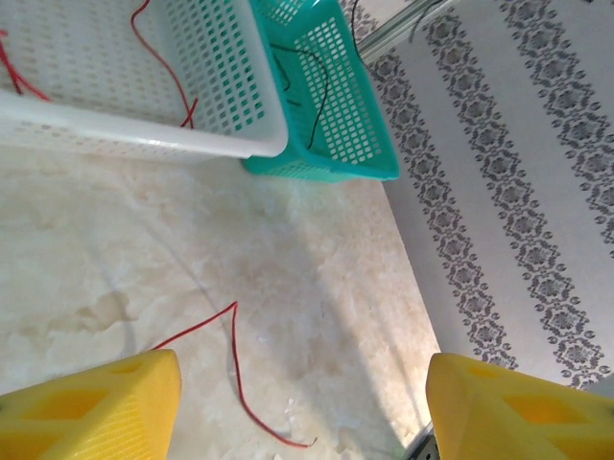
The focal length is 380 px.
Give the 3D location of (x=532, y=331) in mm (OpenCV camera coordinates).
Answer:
(425, 179, 684)

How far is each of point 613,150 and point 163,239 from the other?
69.5 centimetres

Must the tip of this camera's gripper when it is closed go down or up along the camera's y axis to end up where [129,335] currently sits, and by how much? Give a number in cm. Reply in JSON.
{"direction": "down", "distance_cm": 4.7}

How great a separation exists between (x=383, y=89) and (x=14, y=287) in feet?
2.576

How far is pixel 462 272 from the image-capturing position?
0.754 metres

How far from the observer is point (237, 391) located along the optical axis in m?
0.352

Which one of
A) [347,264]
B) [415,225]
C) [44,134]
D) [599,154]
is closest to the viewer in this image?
[44,134]

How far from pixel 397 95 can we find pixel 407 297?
1.441ft

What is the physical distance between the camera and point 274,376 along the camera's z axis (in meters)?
0.393

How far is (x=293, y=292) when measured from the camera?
0.458 metres

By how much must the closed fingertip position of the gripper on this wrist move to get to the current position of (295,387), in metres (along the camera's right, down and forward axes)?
(-0.007, 0.133, 0.315)

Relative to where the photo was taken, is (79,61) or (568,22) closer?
(79,61)

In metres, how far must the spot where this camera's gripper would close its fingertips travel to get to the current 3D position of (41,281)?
0.248

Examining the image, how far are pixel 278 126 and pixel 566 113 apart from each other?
1.835 ft

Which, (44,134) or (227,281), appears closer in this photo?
(44,134)

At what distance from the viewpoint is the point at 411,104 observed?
2.634 ft

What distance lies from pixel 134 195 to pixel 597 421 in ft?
1.143

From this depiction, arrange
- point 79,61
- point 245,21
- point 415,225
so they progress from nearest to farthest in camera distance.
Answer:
point 79,61 → point 245,21 → point 415,225

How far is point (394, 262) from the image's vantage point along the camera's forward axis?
2.292 feet

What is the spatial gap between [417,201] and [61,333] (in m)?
0.699

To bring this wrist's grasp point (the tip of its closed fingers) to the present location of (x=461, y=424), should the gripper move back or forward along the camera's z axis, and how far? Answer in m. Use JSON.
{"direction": "back", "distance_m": 0.018}

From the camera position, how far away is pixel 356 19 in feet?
2.496

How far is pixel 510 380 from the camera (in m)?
0.074

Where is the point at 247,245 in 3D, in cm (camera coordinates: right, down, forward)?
(-6.0, 1.4, 42.5)

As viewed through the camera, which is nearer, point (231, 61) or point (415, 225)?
point (231, 61)

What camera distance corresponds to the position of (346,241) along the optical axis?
23.31 inches

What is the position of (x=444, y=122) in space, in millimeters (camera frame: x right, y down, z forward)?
(292, -225, 762)
